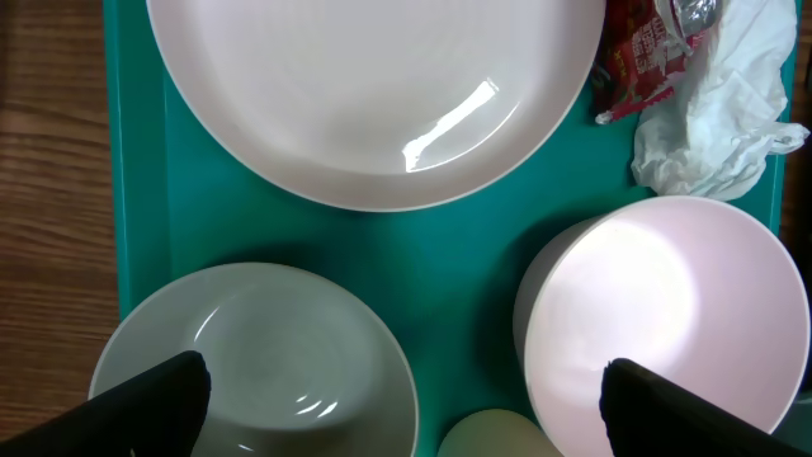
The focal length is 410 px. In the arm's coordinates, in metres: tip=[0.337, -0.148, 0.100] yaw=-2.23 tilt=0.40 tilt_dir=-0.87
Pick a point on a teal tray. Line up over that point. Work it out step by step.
Teal tray: at (470, 254)
Where the gripper would land: (385, 287)
Offset right in the image ≈ 0.040 m
Offset up in the image ≈ 0.016 m
Image right, in the arm's axes = (cos(yaw), sin(yaw)) = (cos(-2.23), sin(-2.23)) = (-0.612, -0.790)
Image up, in the arm's axes = (-sin(yaw), cos(yaw)) = (0.790, -0.612)
Move = offset right × image right + offset up × image up = 0.040 × (-0.612, -0.790) + 0.016 × (0.790, -0.612) = (-0.012, -0.041) m
Target = tip + move = (0.337, -0.148) + (-0.012, -0.041) = (0.325, -0.189) m
Distance to move = √((-0.012)² + (-0.041)²) = 0.043 m
Lined up before the move (within 0.02 m)? 0.043 ≥ 0.02, so no
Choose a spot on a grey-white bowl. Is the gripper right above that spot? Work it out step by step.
Grey-white bowl: at (254, 368)
Where the gripper would land: (385, 287)
Offset right in the image ≈ -0.062 m
Offset up in the image ≈ -0.038 m
Image right, in the arm's axes = (cos(yaw), sin(yaw)) = (cos(-2.23), sin(-2.23)) = (-0.612, -0.790)
Image up, in the arm's axes = (-sin(yaw), cos(yaw)) = (0.790, -0.612)
Move = offset right × image right + offset up × image up = -0.062 × (-0.612, -0.790) + (-0.038) × (0.790, -0.612) = (0.008, 0.072) m
Target = tip + move = (0.337, -0.148) + (0.008, 0.072) = (0.345, -0.076) m
Distance to move = √(0.008² + 0.072²) = 0.072 m
Lined up (within 0.02 m)? 0.072 ≥ 0.02, so no
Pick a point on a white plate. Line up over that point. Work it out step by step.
White plate: at (368, 88)
Where the gripper would land: (385, 287)
Offset right in the image ≈ -0.009 m
Offset up in the image ≈ 0.092 m
Image right, in the arm's axes = (cos(yaw), sin(yaw)) = (cos(-2.23), sin(-2.23)) = (-0.612, -0.790)
Image up, in the arm's axes = (-sin(yaw), cos(yaw)) = (0.790, -0.612)
Move = offset right × image right + offset up × image up = -0.009 × (-0.612, -0.790) + 0.092 × (0.790, -0.612) = (0.078, -0.049) m
Target = tip + move = (0.337, -0.148) + (0.078, -0.049) = (0.415, -0.197) m
Distance to move = √(0.078² + (-0.049)²) = 0.092 m
Lined up before the move (within 0.02 m)? 0.092 ≥ 0.02, so no
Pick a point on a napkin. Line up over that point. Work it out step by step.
Napkin: at (717, 103)
Where the gripper would land: (385, 287)
Offset right in the image ≈ 0.132 m
Offset up in the image ≈ 0.082 m
Image right, in the arm's axes = (cos(yaw), sin(yaw)) = (cos(-2.23), sin(-2.23)) = (-0.612, -0.790)
Image up, in the arm's axes = (-sin(yaw), cos(yaw)) = (0.790, -0.612)
Move = offset right × image right + offset up × image up = 0.132 × (-0.612, -0.790) + 0.082 × (0.790, -0.612) = (-0.016, -0.154) m
Target = tip + move = (0.337, -0.148) + (-0.016, -0.154) = (0.321, -0.302) m
Distance to move = √((-0.016)² + (-0.154)²) = 0.155 m
Lined up before the move (within 0.02 m)? 0.155 ≥ 0.02, so no
